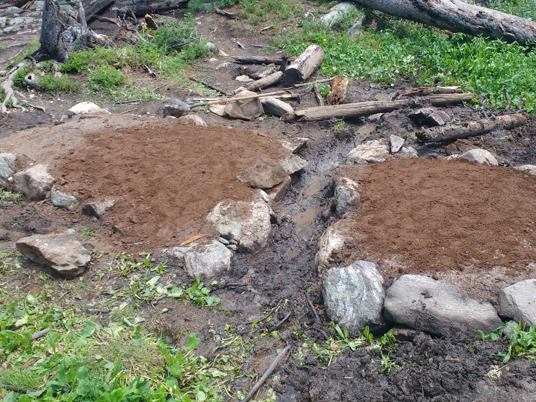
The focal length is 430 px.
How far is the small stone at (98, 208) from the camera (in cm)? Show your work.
Edge pixels: (81, 208), (114, 204)
Physical size ~ 37.0 cm
Size in pixels = sqrt((114 - 81)**2 + (208 - 204)**2) = 33 px
Depth = focal length * physical size / size in pixels = 430 * 37.0 / 33 = 482.1 cm
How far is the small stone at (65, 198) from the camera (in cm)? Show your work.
Edge pixels: (51, 196), (77, 205)
Physical size ~ 32.0 cm
Size in pixels = sqrt((77 - 51)**2 + (205 - 196)**2) = 28 px
Depth = focal length * physical size / size in pixels = 430 * 32.0 / 28 = 491.4 cm
